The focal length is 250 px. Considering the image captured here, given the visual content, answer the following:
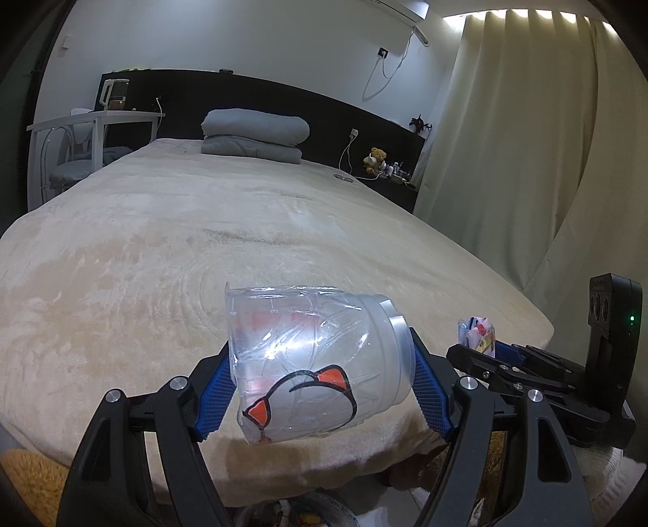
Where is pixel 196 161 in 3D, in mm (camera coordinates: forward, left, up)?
(966, 592, 504)

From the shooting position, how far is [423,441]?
25.8cm

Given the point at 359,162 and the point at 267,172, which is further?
the point at 359,162

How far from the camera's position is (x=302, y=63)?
151.6cm

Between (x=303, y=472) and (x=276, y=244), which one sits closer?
(x=303, y=472)

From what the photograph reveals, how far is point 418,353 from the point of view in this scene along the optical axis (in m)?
0.094

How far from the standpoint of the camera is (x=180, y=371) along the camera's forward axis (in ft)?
0.641

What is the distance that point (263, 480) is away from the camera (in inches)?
6.18

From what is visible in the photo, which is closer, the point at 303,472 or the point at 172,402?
the point at 172,402

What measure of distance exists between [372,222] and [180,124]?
168.2 cm

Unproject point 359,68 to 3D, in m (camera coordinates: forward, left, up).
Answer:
(1.663, -0.299, 1.775)

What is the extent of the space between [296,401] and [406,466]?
1.898 ft

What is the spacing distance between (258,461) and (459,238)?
69.48 inches

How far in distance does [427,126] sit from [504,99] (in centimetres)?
106.9

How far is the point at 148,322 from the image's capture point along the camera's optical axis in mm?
220

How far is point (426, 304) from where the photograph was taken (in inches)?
17.24

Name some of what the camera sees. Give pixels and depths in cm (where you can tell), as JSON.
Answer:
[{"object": "clear plastic cup", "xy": [312, 357]}, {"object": "folded grey duvet", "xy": [253, 136], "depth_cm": 132.4}, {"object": "beige bed", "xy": [203, 243], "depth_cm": 37.1}]

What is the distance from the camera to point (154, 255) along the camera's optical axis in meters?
0.307
